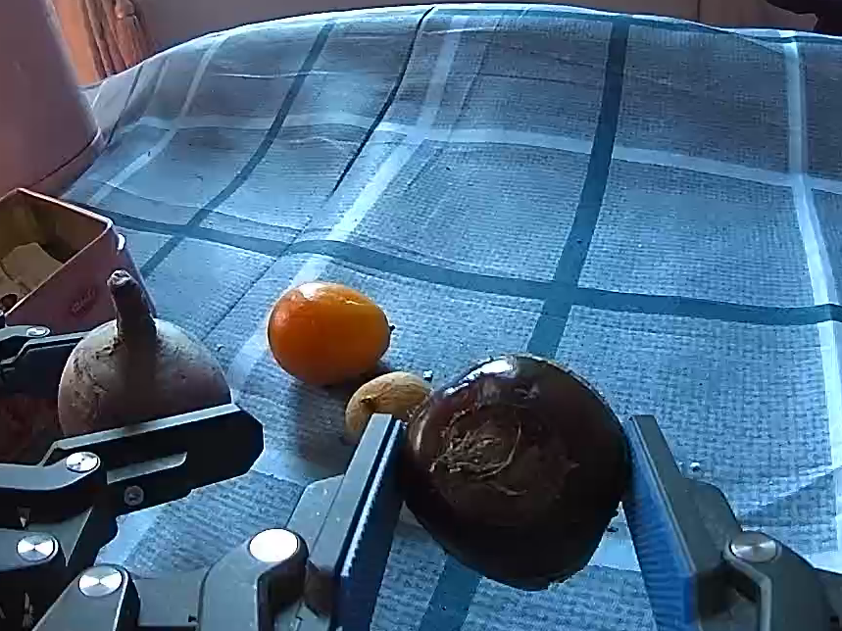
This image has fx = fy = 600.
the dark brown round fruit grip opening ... 4.1 centimetres
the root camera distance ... 12.3 centimetres
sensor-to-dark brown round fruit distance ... 10.0 centimetres
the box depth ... 27.2 centimetres
